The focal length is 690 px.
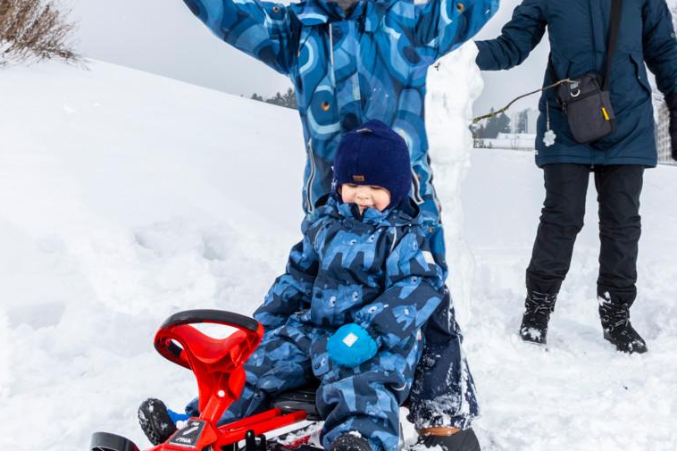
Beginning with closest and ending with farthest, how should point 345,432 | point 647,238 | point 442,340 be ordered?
point 345,432 < point 442,340 < point 647,238

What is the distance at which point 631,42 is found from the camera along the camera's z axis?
337cm

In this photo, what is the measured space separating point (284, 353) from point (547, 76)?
2192 millimetres

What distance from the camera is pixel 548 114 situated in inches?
140

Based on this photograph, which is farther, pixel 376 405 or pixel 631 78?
pixel 631 78

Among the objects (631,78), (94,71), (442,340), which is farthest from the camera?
(94,71)

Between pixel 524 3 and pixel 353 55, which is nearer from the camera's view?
pixel 353 55

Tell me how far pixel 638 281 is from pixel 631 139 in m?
1.43

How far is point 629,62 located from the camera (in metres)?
3.38

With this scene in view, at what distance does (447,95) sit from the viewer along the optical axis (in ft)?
16.0

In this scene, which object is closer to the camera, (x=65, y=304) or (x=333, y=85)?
(x=333, y=85)

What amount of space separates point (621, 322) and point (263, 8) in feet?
7.76

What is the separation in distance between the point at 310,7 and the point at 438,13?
1.62ft

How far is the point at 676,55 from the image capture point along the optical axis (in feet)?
11.4

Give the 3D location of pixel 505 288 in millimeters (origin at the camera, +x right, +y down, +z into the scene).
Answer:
(1126, 427, 4602)

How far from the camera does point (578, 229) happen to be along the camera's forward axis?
354 cm

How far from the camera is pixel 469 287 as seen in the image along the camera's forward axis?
14.2 feet

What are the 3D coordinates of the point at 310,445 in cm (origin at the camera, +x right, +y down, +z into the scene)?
(-8, 66, 214)

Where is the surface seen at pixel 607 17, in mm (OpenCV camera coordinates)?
(1383, -1068, 3373)

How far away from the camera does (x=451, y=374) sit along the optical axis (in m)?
2.42

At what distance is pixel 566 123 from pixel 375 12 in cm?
137

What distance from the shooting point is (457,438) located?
227 cm

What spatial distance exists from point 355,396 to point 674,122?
8.33 feet
